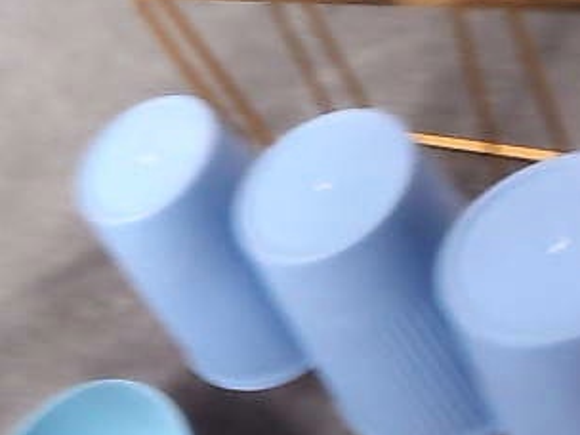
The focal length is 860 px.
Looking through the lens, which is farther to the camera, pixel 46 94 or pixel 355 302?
pixel 46 94

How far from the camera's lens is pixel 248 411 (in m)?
0.403

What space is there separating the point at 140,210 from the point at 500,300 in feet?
0.415

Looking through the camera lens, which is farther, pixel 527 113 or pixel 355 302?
pixel 527 113

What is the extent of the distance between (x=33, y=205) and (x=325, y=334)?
14.34 inches

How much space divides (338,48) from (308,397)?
8.59 inches

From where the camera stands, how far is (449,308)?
21.8 cm

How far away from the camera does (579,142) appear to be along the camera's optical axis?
40.6cm

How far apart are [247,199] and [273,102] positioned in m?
0.258

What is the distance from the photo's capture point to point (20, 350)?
0.503m

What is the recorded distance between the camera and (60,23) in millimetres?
692

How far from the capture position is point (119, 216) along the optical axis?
11.38 inches

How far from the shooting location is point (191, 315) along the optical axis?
32.3 centimetres

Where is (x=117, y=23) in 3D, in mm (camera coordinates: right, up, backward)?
(-129, 144, -649)

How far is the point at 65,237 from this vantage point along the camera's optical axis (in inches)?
21.27

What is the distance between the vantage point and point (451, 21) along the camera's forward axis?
19.03 inches

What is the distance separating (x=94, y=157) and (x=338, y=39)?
243mm

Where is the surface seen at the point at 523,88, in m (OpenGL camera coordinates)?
(0.110, 0.060, -0.436)

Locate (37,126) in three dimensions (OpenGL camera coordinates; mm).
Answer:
(-185, 67, -627)

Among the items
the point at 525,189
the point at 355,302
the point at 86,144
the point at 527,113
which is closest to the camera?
the point at 525,189

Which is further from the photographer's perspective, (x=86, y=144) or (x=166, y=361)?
(x=86, y=144)

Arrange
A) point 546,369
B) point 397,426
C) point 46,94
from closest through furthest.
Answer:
point 546,369, point 397,426, point 46,94

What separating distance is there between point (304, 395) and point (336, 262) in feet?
0.555
